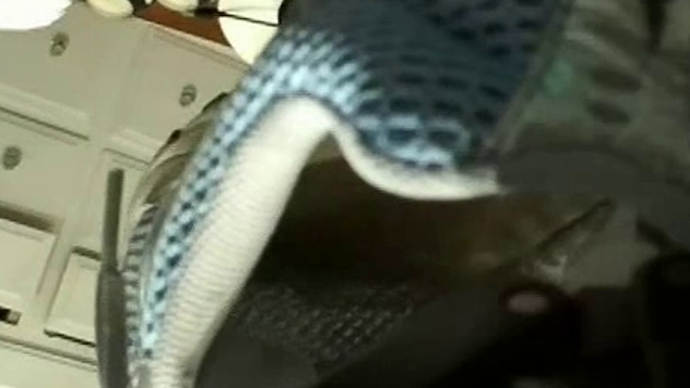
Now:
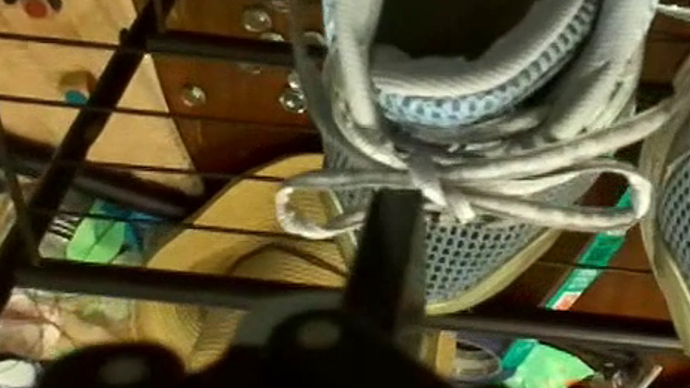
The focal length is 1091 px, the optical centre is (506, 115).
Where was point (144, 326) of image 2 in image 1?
out of view
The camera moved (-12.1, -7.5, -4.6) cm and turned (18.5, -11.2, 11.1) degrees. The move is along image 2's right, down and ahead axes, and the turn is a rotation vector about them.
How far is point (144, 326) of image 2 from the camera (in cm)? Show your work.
Match in image 1: out of view, so can't triangulate
Depth by eye: about 89.9 cm
